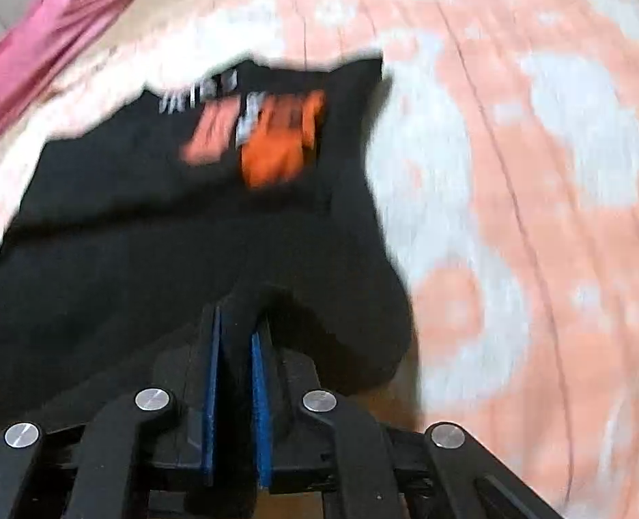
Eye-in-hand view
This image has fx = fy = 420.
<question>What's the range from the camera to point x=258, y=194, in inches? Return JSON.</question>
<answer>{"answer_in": 10.9}</answer>
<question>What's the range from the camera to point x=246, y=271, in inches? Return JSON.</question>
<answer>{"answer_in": 9.9}</answer>
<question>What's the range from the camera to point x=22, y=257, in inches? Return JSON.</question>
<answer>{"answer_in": 12.8}</answer>
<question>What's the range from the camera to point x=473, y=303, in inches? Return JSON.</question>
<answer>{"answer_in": 8.0}</answer>
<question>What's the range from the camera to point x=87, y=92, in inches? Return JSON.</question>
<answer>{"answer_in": 23.1}</answer>
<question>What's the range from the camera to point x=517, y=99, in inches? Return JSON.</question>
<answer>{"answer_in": 10.9}</answer>
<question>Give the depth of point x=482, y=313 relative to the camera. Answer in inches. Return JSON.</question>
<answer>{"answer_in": 7.9}</answer>
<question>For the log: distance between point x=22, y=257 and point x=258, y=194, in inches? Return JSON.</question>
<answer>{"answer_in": 9.7}</answer>
